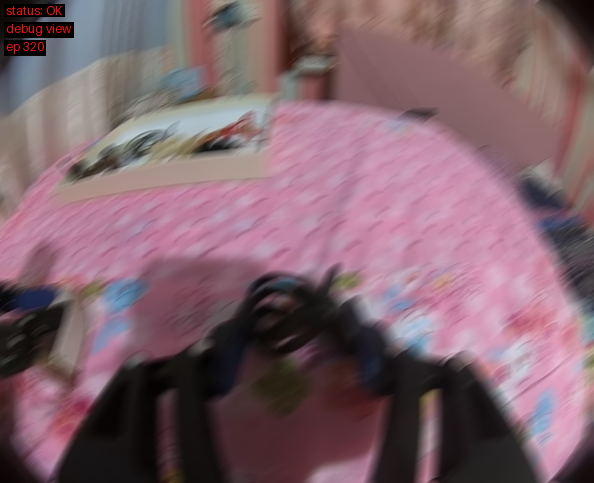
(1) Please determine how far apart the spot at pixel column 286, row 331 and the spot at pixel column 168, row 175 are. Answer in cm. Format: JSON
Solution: {"estimate_cm": 19.4}
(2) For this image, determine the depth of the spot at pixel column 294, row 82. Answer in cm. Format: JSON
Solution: {"estimate_cm": 87.3}
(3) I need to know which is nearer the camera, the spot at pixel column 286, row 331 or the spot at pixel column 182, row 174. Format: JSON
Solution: {"estimate": "spot at pixel column 286, row 331"}
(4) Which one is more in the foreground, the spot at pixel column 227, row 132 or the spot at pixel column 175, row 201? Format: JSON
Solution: {"estimate": "spot at pixel column 175, row 201"}
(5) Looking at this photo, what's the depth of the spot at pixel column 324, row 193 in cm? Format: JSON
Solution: {"estimate_cm": 20.2}
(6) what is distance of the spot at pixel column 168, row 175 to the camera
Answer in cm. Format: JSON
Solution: {"estimate_cm": 19.9}
